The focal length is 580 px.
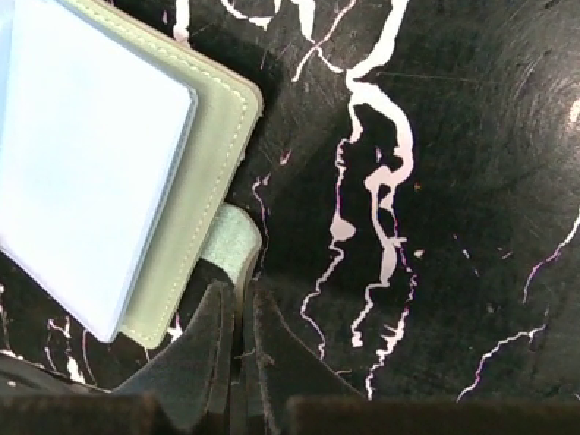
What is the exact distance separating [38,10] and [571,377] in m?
0.173

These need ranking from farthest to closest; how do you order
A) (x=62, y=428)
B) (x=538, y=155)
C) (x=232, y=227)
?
(x=232, y=227), (x=538, y=155), (x=62, y=428)

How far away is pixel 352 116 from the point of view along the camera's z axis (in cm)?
14.6

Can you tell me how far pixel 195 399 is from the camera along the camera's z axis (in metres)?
0.076

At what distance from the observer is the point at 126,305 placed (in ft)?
0.565

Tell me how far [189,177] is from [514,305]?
93 millimetres

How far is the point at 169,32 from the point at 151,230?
0.053 m

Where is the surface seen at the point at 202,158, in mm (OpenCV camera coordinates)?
(-22, -15, 146)

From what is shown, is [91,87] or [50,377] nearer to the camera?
[91,87]

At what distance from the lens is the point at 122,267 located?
0.543ft

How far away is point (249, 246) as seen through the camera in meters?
0.168

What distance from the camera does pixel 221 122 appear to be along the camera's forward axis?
14.0 centimetres

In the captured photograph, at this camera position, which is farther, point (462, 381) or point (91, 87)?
point (462, 381)

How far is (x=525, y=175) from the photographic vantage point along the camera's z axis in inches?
5.51

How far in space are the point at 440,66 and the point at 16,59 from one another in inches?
4.43

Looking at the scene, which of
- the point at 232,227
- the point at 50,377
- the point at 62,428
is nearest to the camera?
the point at 62,428

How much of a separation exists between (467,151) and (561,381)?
0.237ft

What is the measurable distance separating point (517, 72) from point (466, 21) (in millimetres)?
16

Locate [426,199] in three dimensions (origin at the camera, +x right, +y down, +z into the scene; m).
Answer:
(0.035, -0.004, 0.150)

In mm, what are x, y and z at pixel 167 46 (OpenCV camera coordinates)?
(-30, -42, 139)

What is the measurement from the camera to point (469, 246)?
0.501ft

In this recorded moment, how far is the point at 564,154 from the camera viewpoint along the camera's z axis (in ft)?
0.445

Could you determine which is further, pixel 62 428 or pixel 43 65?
pixel 43 65
